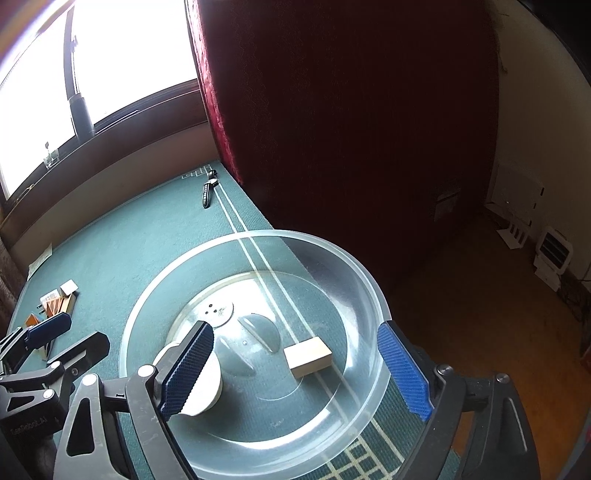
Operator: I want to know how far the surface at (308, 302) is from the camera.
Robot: 20.2 centimetres.
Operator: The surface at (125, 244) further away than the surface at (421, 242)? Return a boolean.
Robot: False
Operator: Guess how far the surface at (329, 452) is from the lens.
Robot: 8.6 centimetres.
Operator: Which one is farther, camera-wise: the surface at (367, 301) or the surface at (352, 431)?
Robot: The surface at (367, 301).
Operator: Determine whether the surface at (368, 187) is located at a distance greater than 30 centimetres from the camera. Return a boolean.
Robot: True
